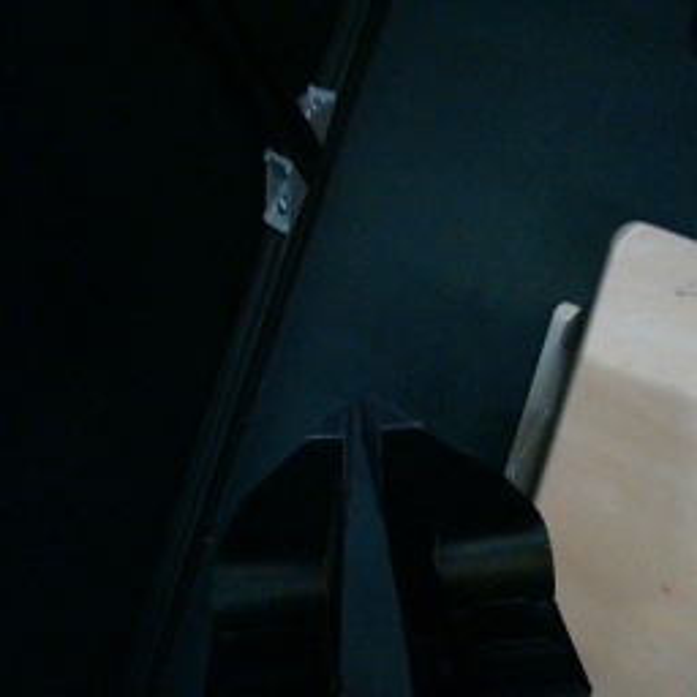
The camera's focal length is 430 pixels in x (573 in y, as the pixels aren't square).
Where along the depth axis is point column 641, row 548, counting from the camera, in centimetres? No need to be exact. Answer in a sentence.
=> In camera coordinates, point column 641, row 548 has a depth of 14 centimetres.
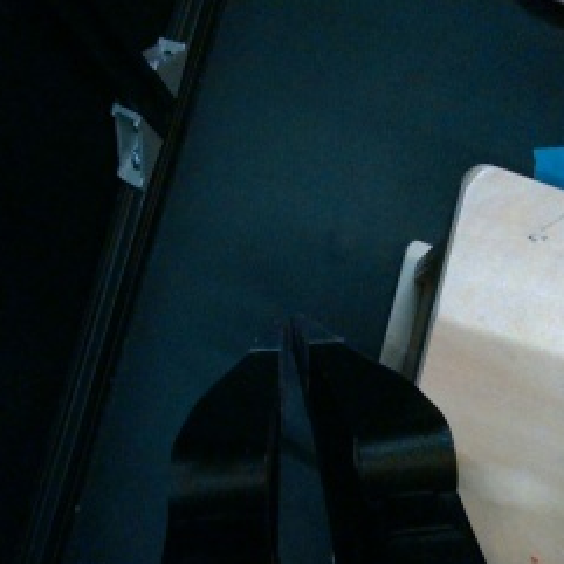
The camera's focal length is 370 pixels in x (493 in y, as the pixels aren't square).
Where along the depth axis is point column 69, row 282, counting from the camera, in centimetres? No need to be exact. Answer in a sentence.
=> In camera coordinates, point column 69, row 282 has a depth of 22 centimetres.
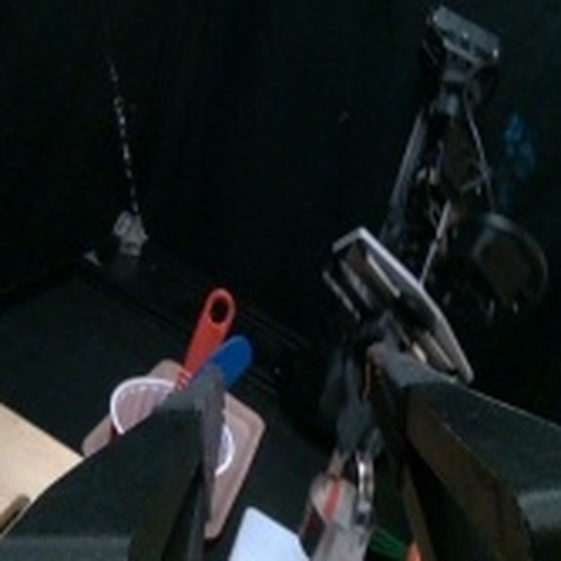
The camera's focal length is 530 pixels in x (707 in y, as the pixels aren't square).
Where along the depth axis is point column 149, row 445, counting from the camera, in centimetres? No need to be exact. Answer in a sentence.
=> In camera coordinates, point column 149, row 445 has a depth of 10 centimetres.
